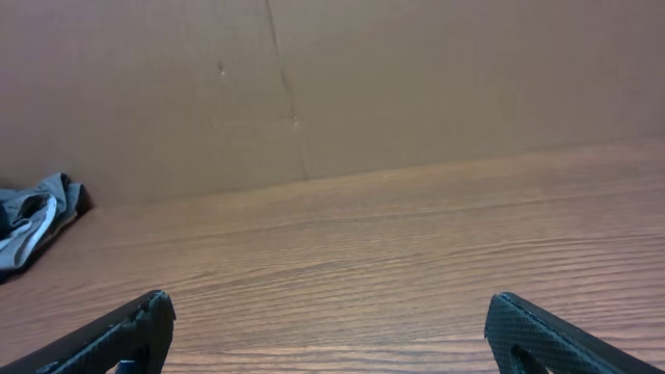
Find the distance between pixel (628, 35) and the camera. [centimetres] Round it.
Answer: Approx. 51 centimetres.
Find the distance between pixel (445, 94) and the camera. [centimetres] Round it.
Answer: Approx. 56 centimetres.
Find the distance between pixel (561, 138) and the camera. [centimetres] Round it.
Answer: Approx. 58 centimetres.
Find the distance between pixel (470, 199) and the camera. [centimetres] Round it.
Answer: Approx. 48 centimetres.
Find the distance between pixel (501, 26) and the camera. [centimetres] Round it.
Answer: Approx. 51 centimetres.
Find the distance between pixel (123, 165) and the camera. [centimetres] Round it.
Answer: Approx. 66 centimetres.
